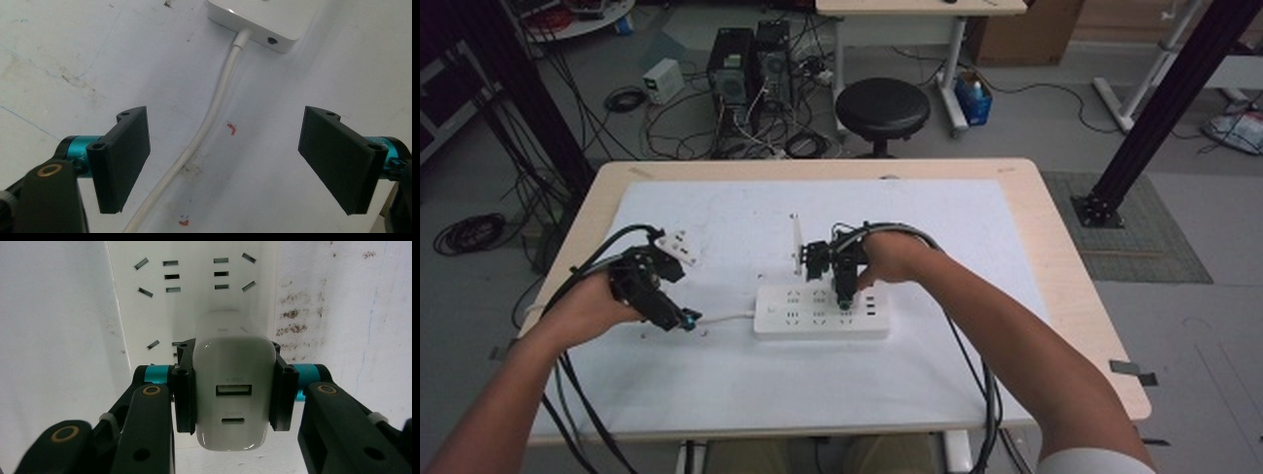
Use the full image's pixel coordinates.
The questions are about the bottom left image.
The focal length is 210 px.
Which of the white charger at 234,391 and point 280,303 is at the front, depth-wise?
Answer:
the white charger at 234,391
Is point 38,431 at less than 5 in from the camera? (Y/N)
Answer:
N
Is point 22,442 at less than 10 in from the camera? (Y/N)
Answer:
Y
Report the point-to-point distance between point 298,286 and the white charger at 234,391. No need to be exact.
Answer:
4 in
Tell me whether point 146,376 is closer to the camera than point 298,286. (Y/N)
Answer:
Y
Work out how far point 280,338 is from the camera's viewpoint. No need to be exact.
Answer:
6 in
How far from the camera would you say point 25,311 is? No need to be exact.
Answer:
5 in
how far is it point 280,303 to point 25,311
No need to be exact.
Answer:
6 in
